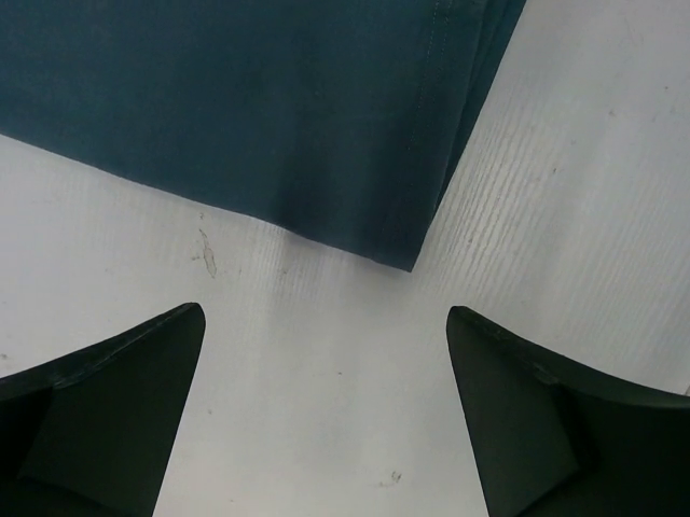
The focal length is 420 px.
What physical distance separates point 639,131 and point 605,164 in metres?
0.020

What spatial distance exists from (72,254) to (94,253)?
0.014 meters

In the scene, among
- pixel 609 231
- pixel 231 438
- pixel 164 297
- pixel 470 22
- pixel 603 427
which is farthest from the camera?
pixel 231 438

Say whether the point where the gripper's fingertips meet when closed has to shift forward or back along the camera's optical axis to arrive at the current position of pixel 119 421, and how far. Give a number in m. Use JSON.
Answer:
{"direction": "back", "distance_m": 0.055}

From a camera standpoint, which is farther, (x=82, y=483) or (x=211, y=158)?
(x=211, y=158)

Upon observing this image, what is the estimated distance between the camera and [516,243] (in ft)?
0.732

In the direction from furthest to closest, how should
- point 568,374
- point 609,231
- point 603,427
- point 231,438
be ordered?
point 231,438, point 609,231, point 568,374, point 603,427

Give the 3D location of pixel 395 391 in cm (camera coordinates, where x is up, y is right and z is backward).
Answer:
(-7.8, 3.4, -25.9)

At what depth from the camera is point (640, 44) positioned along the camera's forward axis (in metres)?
0.189

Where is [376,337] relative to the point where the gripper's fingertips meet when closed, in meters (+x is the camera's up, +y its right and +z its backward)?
(-0.026, 0.027, -0.099)

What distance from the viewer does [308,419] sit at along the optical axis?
272 millimetres

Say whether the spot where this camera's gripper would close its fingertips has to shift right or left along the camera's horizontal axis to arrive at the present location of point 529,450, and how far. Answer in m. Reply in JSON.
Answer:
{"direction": "right", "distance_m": 0.045}

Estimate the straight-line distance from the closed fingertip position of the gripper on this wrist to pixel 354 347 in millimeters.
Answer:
109

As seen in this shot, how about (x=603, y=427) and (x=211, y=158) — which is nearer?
(x=603, y=427)

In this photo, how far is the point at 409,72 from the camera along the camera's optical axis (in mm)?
200

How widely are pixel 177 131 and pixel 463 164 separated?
0.490 ft

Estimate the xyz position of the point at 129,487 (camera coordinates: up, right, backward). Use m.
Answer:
(-0.053, -0.050, -0.098)

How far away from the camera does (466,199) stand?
0.718 ft

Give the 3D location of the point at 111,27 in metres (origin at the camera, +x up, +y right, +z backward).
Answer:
(0.118, -0.113, -0.206)

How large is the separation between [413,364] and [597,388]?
18.1 cm

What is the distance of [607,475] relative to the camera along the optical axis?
0.206 feet

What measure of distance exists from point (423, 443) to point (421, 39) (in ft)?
0.761

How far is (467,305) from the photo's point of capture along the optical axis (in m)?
0.237

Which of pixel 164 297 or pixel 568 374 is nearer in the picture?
pixel 568 374

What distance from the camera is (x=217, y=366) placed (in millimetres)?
267

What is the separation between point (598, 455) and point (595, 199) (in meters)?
0.185

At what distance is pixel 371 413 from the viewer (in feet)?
0.871
